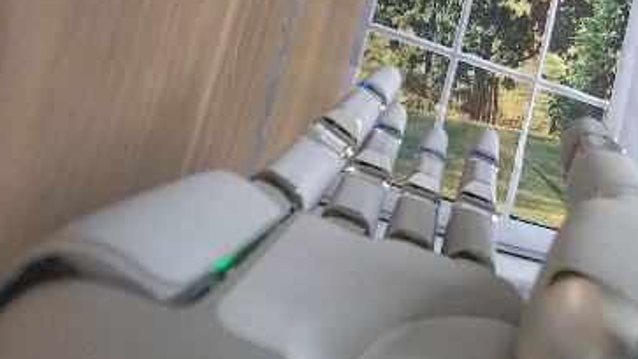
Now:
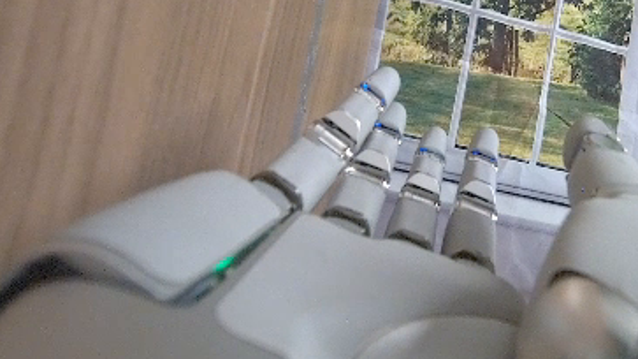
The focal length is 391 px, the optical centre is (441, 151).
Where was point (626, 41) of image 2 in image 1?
[608, 94]
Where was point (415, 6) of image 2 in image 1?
[394, 45]
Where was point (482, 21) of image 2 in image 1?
[462, 66]
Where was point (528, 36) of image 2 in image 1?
[508, 83]
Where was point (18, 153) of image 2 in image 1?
out of view
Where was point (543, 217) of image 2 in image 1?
[517, 272]
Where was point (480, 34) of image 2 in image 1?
[460, 79]
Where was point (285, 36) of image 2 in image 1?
[222, 133]
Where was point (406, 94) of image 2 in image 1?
hidden
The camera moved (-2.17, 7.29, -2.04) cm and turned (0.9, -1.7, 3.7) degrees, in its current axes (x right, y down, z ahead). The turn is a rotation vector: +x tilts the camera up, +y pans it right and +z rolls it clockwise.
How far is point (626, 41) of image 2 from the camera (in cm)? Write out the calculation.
Same point in image 1: (608, 94)
Lens distortion: small, but non-square pixels can throw off triangulation
Estimated depth ≈ 62.3 cm
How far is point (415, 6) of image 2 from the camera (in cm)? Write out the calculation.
Same point in image 1: (394, 45)
Lens distortion: small, but non-square pixels can throw off triangulation
Estimated depth ≈ 58.6 cm
